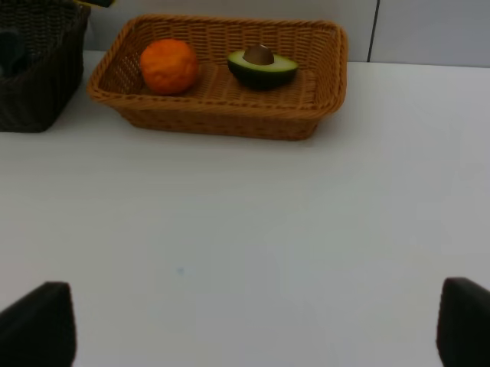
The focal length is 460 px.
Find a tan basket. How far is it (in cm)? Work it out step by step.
Pixel: (218, 106)
Edges: (93, 72), (345, 82)
Size in the image = sqrt((345 - 93)^2 + (82 - 72)^2) = 252 px
Real size ≈ 29.4 cm
Depth = focal length * real size / size in the image = 460 * 29.4 / 252 = 53.7 cm
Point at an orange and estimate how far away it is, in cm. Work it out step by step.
Pixel: (169, 64)
Edges: (140, 66), (197, 66)
Size in the image = 197 - 140 = 57 px
Real size ≈ 7.1 cm
Depth = focal length * real size / size in the image = 460 * 7.1 / 57 = 57.3 cm
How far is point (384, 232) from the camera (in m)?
0.46
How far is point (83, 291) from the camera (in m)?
0.42
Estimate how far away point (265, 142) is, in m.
0.56
